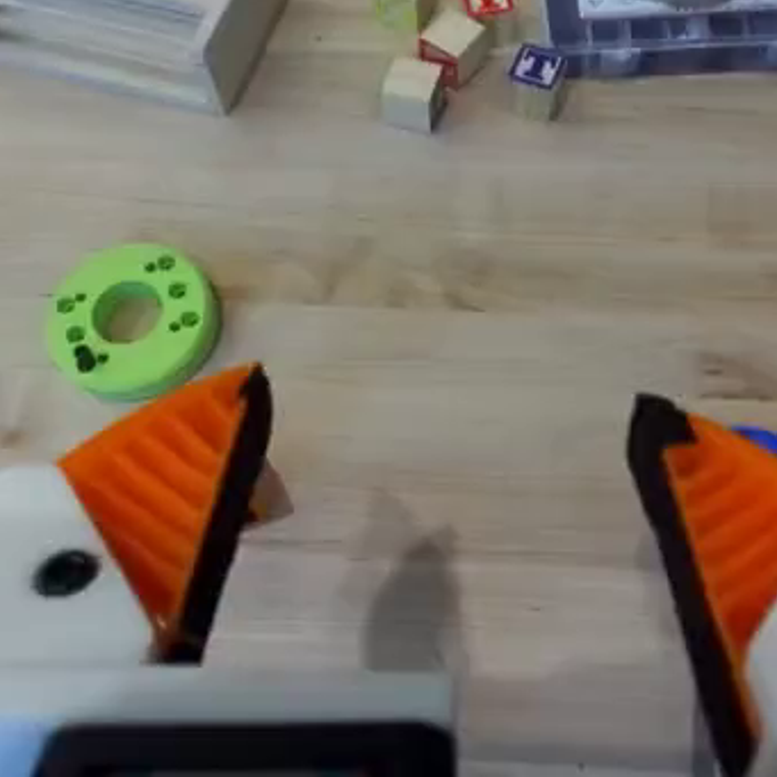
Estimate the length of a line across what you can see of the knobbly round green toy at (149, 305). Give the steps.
Real size ~ 8.7 cm
Edge pixels: (74, 381), (192, 263)
Size in pixels = sqrt((192 - 74)**2 + (381 - 263)**2) = 167 px
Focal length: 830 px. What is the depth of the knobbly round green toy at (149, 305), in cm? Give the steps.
Distance from the camera = focal length * real size / size in pixels = 830 * 8.7 / 167 = 43.2 cm
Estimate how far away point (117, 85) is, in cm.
52.3
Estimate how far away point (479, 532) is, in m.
0.417
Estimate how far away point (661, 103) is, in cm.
51.8
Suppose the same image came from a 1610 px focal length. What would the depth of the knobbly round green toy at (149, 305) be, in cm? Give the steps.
Distance from the camera = focal length * real size / size in pixels = 1610 * 8.7 / 167 = 83.9 cm
